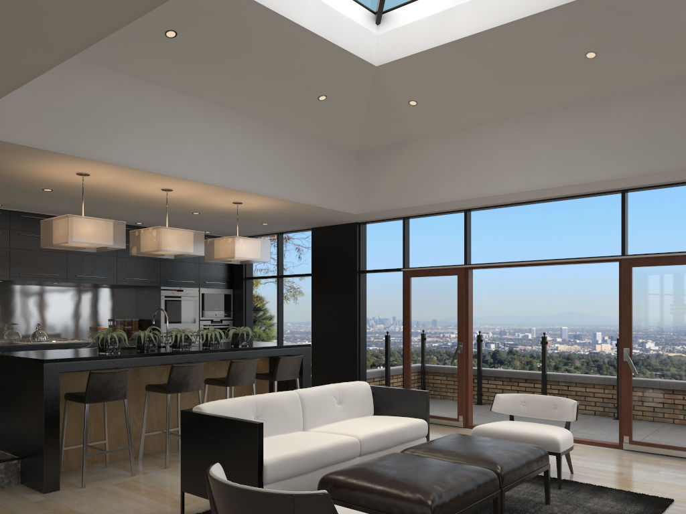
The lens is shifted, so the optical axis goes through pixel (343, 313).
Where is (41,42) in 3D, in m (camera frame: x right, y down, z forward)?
(-1.45, -1.30, 2.84)

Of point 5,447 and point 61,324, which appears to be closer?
point 5,447

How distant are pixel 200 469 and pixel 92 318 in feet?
18.7

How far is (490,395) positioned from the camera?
30.2 feet

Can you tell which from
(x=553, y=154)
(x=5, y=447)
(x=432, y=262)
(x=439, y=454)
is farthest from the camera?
(x=432, y=262)

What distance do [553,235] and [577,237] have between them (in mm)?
279

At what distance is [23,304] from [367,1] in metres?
6.01

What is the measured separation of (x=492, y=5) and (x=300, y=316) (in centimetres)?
534

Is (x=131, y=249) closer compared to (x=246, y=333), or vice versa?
(x=131, y=249)

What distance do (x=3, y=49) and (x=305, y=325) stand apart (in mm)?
6551

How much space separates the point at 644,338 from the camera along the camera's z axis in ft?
19.9

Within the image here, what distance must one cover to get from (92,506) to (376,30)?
500cm

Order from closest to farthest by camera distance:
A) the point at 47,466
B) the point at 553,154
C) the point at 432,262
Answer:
the point at 47,466 < the point at 553,154 < the point at 432,262

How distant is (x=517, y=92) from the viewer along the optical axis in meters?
5.96

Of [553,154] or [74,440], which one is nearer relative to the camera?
[74,440]

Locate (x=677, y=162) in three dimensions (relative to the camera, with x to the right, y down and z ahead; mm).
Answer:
(3047, -1379, 5386)

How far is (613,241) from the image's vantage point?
20.7 ft

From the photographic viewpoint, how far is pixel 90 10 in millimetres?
2541

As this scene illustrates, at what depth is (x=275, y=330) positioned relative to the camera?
379 inches

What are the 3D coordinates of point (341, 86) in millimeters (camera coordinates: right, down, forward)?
(-10, -2379, 6175)

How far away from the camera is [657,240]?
19.8 feet

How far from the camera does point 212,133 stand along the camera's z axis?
5966mm

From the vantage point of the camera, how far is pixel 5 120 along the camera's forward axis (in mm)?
4482
